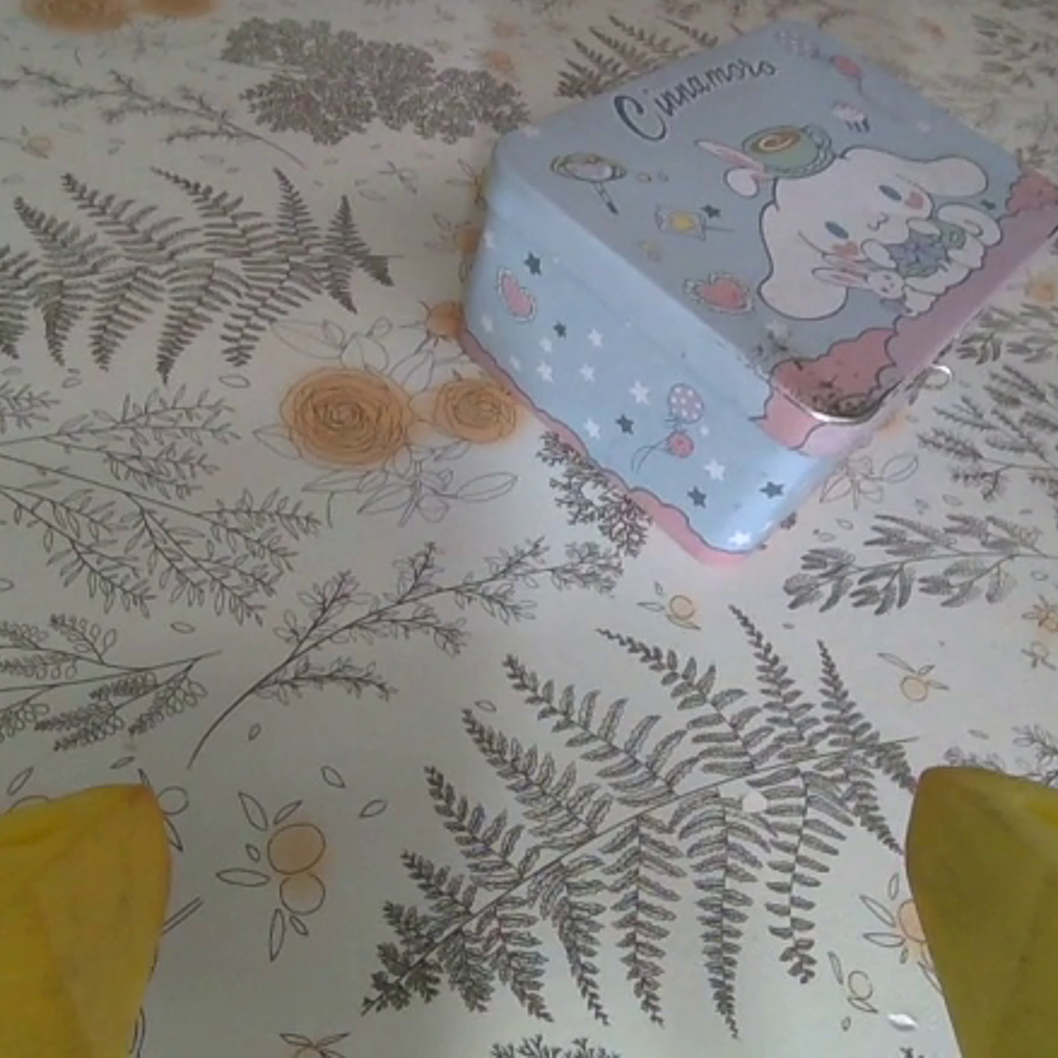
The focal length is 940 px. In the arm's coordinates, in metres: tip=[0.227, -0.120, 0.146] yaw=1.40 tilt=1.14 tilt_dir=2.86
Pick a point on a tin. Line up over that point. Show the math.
Tin: pixel (729, 263)
Going straight down, the gripper lands at: (390, 1034)
Error right in the picture ≈ 0.069 m
Error up in the picture ≈ 0.173 m
Picture right, in the arm's axes = (cos(yaw), sin(yaw)) = (cos(1.40), sin(1.40)) = (0.170, 0.985)
Picture up, in the arm's axes = (-sin(yaw), cos(yaw)) = (-0.985, 0.170)
Move = error right × picture right + error up × picture up = 0.069 × (0.170, 0.985) + 0.173 × (-0.985, 0.170) = (-0.159, 0.097) m
Goal = tip + move = (0.227, -0.120) + (-0.159, 0.097) = (0.068, -0.023) m
Length of the move = √((-0.159)² + 0.097²) = 0.186 m
Lined up already (within 0.02 m)? 0.186 ≥ 0.02, so no
